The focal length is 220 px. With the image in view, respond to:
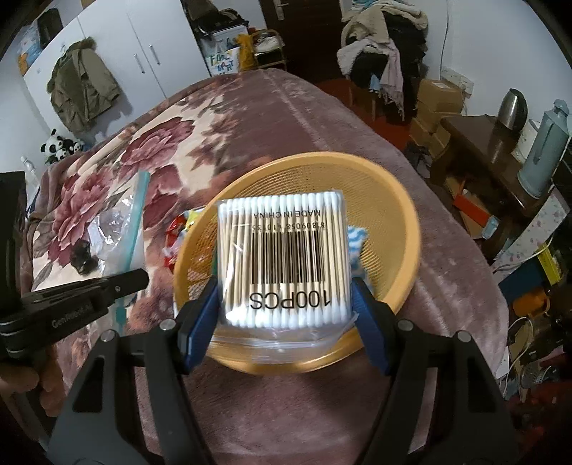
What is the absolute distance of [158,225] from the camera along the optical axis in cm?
42.6

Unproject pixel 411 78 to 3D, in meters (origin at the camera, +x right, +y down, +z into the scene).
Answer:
(0.834, -0.971, 0.997)

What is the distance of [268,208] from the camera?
0.370ft

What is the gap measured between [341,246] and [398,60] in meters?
1.408

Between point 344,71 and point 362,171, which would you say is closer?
point 362,171

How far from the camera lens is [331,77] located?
1.977 meters

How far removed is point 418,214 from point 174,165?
62.9 cm

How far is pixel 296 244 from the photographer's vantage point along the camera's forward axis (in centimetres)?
10.4

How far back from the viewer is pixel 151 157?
0.675 meters

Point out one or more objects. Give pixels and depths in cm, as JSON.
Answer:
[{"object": "cotton swab pack", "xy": [286, 258], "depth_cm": 10.2}, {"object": "yellow basket", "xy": [400, 222], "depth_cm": 19.2}]

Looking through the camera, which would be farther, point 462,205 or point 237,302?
point 462,205

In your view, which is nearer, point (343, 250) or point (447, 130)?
point (343, 250)

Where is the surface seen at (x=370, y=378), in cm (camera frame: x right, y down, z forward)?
(9.6, 16.5, 18.7)

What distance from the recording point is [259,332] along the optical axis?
93 millimetres

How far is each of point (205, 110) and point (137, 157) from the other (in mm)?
340

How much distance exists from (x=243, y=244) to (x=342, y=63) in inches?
62.83

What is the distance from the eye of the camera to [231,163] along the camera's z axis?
0.486 meters

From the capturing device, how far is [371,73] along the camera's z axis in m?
1.080
